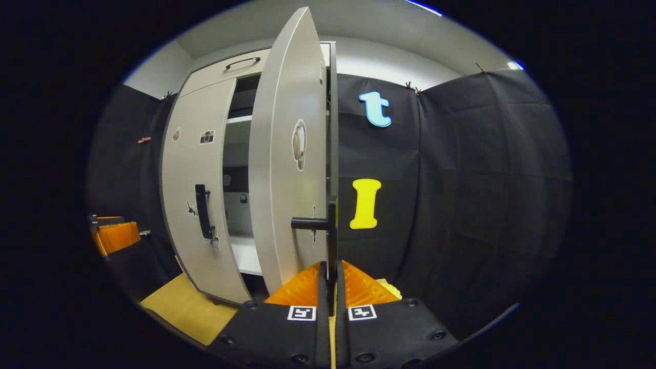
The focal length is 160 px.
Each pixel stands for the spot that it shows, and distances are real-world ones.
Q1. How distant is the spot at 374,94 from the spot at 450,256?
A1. 106.3 centimetres.

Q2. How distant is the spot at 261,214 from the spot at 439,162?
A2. 83.4 centimetres.

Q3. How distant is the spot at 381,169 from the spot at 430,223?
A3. 42.2 centimetres.

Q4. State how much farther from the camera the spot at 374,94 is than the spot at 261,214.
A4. 52.8 centimetres.

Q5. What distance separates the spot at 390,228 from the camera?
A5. 77.0 centimetres.

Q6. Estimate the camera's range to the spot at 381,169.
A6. 70.5 centimetres.

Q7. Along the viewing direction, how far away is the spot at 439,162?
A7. 61.4 centimetres.

